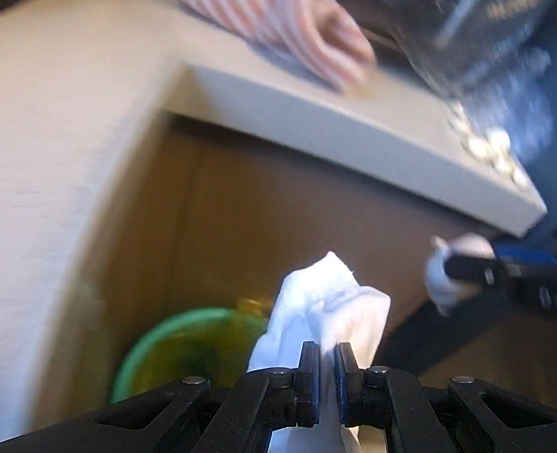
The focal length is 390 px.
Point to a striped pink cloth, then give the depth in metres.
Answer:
[285, 20], 0.323 metres

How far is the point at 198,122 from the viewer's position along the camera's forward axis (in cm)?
34.7

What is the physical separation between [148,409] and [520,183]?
454 millimetres

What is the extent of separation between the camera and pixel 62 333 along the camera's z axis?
0.139 meters

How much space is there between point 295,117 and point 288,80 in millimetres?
39

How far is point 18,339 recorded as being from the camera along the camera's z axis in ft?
0.409

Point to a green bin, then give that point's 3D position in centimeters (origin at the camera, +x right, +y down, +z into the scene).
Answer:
[186,349], at (-13.7, 17.6, 53.6)

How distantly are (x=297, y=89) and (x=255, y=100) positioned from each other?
0.131ft

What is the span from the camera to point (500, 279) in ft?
0.517

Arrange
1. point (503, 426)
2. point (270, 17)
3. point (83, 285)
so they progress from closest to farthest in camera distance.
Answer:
point (503, 426)
point (83, 285)
point (270, 17)

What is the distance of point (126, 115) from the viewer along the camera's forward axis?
23.6 cm

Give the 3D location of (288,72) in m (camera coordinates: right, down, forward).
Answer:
(0.007, -0.148, 0.352)

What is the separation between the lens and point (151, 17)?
36.1 cm

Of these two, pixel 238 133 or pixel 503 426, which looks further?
pixel 238 133

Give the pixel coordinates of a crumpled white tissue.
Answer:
[329,313]

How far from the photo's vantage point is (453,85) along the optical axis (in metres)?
0.450

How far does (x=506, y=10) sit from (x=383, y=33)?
0.534ft

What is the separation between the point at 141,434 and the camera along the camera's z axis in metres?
0.065

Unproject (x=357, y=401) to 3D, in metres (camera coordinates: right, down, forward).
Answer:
(0.020, 0.046, 0.094)

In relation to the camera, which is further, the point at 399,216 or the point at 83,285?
the point at 399,216
